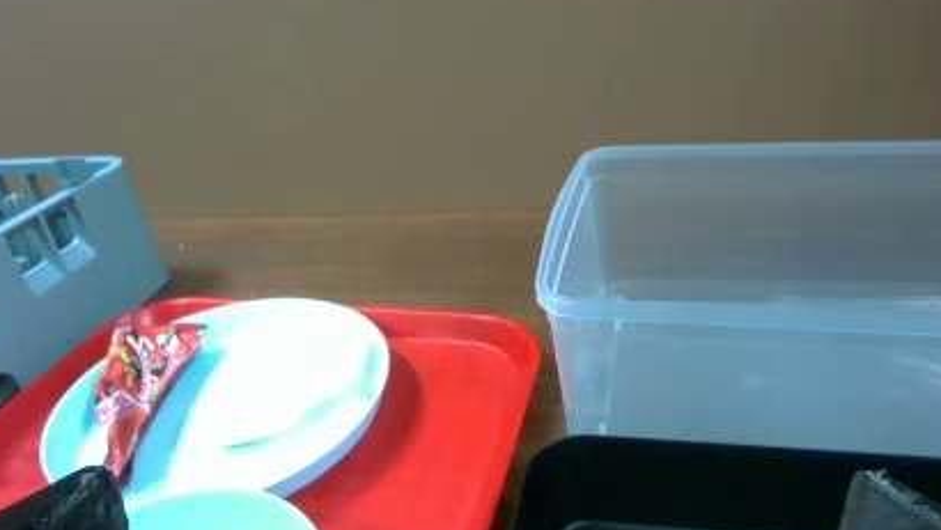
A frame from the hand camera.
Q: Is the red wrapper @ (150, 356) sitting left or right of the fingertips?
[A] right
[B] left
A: B
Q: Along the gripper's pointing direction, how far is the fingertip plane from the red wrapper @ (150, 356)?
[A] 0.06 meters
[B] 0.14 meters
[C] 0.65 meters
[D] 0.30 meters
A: D
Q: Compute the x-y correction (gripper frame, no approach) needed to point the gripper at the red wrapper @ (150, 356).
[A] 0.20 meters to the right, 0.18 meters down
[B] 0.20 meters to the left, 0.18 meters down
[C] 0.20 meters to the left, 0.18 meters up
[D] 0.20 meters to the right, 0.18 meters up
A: B
